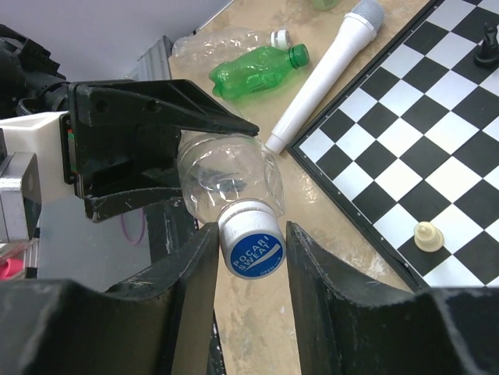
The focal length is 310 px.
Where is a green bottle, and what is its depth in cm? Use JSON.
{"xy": [260, 69], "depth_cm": 46.5}
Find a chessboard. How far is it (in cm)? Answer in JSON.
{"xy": [402, 150], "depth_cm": 34.0}
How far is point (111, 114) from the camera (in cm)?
18.9
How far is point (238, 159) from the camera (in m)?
0.174
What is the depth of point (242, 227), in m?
0.134
